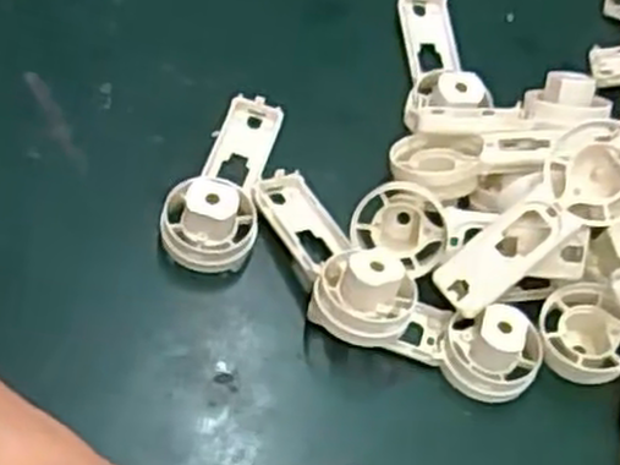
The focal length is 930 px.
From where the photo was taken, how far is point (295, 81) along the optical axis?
0.46 metres

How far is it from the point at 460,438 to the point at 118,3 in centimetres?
27.6

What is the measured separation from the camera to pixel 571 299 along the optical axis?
38.8 cm

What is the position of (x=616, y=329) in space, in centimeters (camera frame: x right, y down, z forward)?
(12.4, 4.0, 38.2)

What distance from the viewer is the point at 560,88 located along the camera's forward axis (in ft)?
1.42

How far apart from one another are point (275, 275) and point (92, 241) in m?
0.08

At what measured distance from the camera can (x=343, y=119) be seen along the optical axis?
45.3 cm

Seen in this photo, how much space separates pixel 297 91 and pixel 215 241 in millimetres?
108

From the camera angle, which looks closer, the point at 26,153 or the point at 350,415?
the point at 350,415

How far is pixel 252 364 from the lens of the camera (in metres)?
0.37

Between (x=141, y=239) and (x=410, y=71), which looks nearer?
(x=141, y=239)

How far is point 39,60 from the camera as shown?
1.445ft

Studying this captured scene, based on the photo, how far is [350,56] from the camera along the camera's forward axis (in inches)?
18.83

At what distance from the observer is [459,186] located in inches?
15.96

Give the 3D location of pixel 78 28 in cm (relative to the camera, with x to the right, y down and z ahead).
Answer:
(-11.5, -10.1, 46.0)

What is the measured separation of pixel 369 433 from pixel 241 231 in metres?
0.10

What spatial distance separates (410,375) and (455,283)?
0.04 meters

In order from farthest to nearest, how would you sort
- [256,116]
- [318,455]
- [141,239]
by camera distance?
[256,116]
[141,239]
[318,455]

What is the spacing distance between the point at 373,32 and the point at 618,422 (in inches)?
9.09

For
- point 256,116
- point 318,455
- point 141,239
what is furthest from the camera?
point 256,116

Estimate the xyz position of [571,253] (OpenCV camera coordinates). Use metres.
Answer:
(0.104, 0.009, 0.377)

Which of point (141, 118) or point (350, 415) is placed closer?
point (350, 415)

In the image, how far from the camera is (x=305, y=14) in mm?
491
